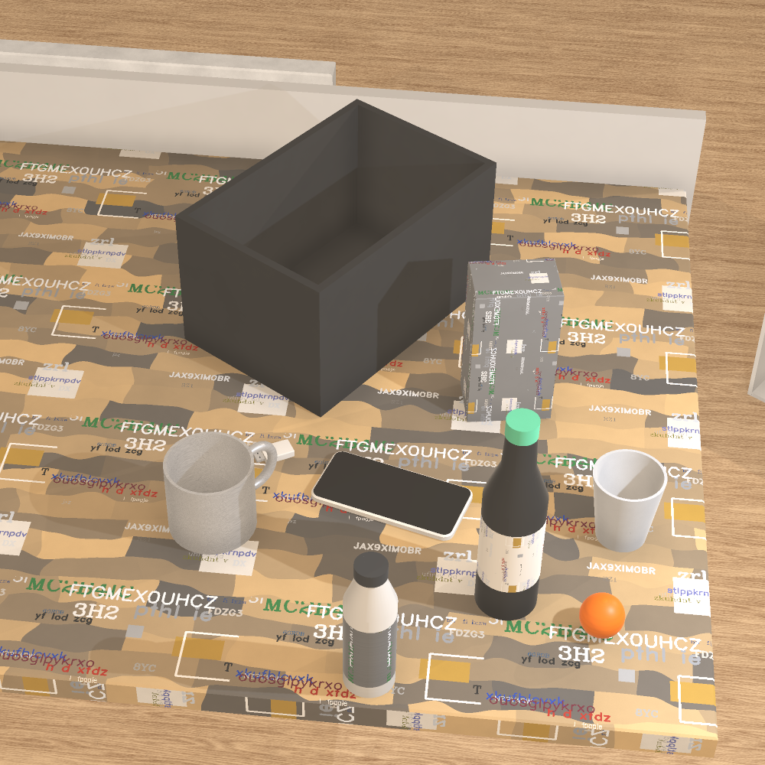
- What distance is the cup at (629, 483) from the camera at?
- about 167 cm
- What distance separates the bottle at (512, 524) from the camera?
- about 151 cm
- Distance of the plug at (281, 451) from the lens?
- about 175 cm
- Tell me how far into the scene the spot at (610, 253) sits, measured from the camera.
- about 202 cm
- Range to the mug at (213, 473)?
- about 170 cm
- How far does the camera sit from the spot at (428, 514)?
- about 169 cm
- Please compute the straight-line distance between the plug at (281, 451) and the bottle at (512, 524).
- about 33 cm
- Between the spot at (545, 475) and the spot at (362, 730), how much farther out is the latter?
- about 80 cm
